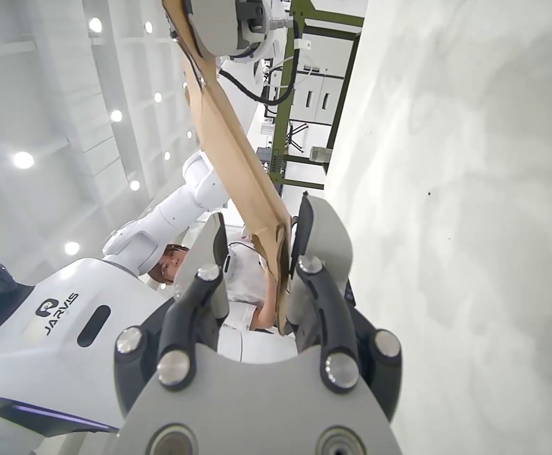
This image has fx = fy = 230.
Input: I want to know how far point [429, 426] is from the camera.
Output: Looks like 20.7 cm.
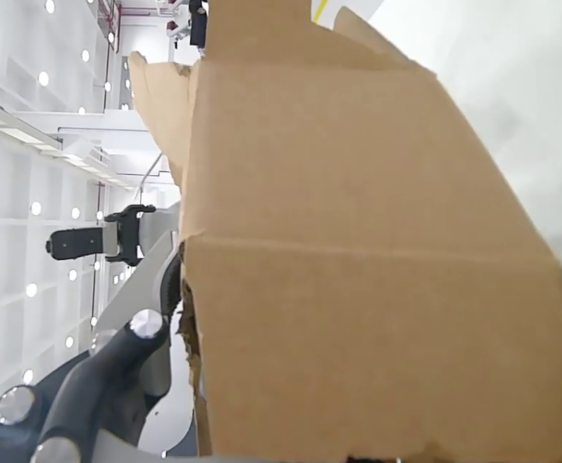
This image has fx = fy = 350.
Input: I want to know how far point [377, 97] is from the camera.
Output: Looks like 10.8 cm.
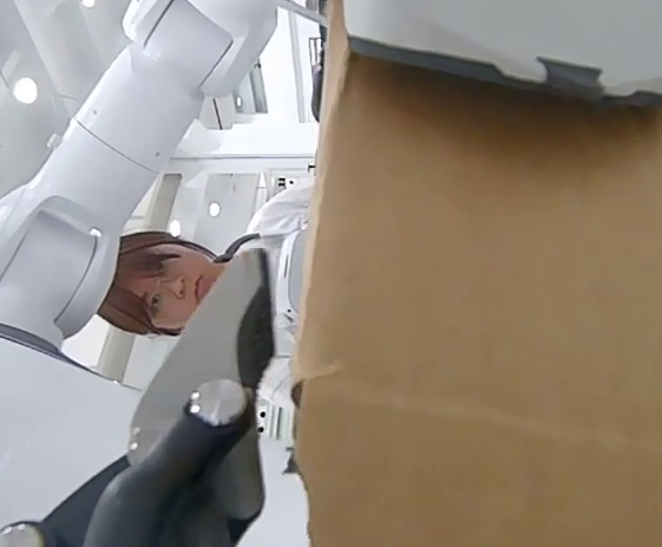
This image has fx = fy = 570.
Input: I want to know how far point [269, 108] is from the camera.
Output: Looks like 588.1 cm.
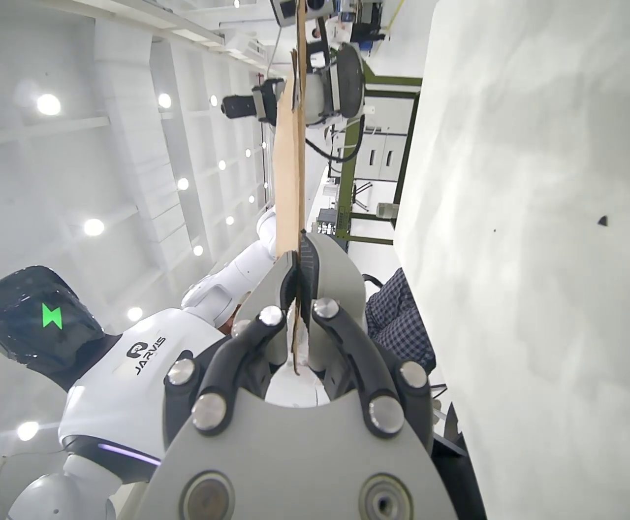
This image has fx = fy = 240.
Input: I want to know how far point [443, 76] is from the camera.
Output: Looks like 40.3 cm.
